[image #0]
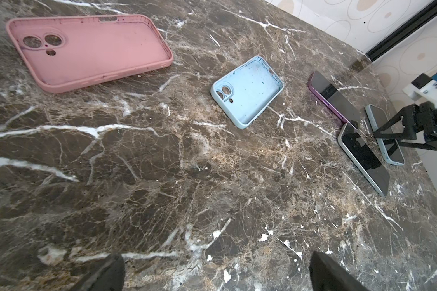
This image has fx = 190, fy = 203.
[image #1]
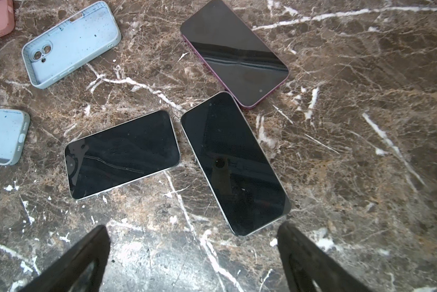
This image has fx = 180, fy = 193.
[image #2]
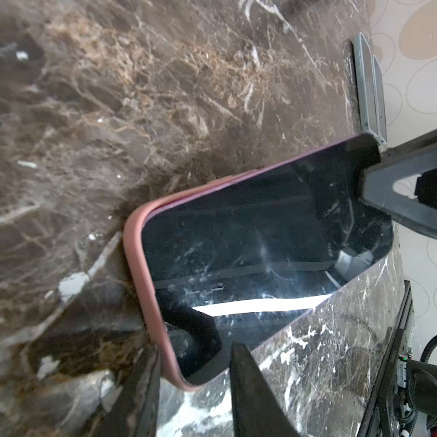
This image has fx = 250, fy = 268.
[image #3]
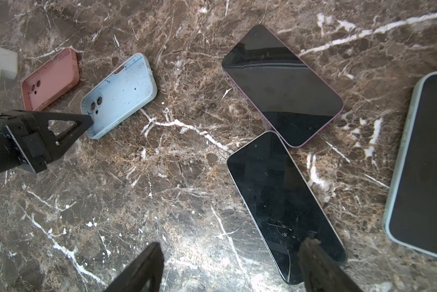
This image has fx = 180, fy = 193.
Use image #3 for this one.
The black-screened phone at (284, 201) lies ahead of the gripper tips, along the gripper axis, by 0.088 m.
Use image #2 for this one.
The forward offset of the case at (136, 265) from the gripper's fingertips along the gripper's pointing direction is 0.012 m.
